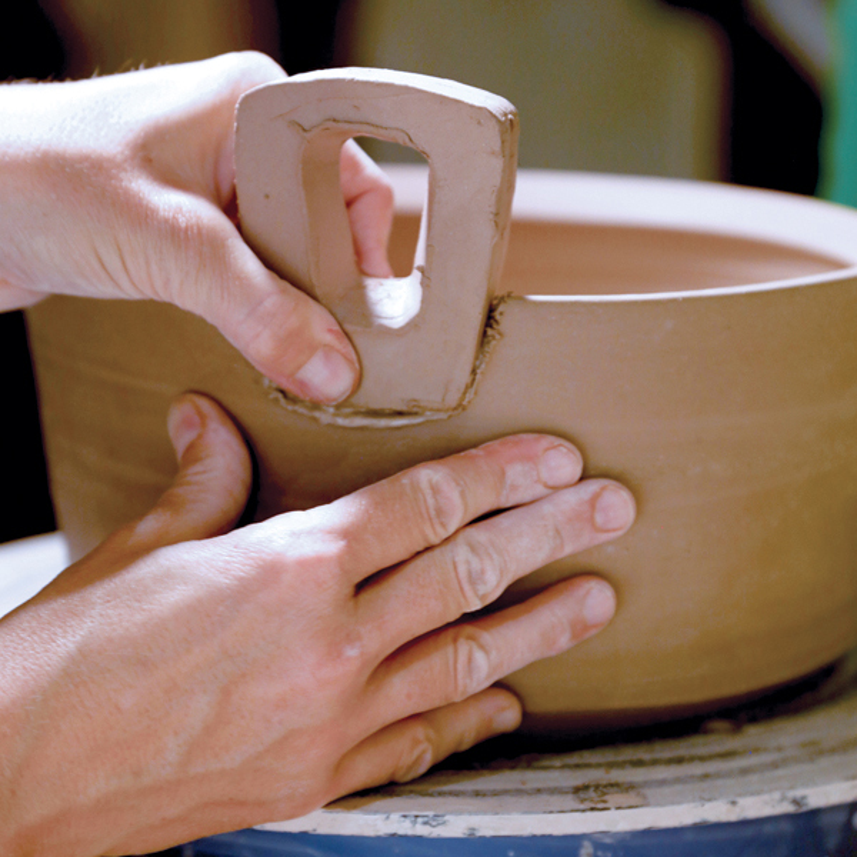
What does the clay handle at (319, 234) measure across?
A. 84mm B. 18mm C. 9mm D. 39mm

A.

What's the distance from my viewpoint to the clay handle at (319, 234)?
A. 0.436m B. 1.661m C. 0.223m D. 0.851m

A.

